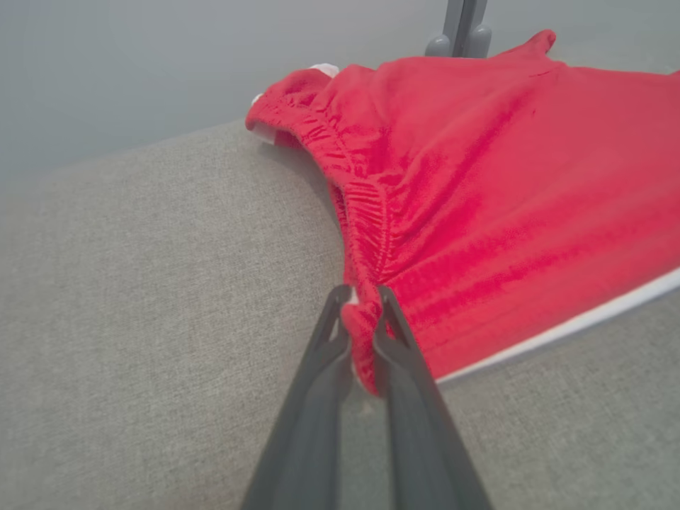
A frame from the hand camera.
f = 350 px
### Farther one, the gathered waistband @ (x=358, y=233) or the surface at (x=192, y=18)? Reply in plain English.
From the camera's viewpoint, the farther of the gathered waistband @ (x=358, y=233) and the surface at (x=192, y=18) is the surface at (x=192, y=18).

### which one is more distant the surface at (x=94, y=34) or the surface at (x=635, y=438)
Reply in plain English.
In this photo, of the surface at (x=94, y=34) and the surface at (x=635, y=438), the more distant one is the surface at (x=94, y=34).

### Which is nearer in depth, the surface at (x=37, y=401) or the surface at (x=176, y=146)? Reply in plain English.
In this photo, of the surface at (x=37, y=401) and the surface at (x=176, y=146), the one closer to the camera is the surface at (x=37, y=401).

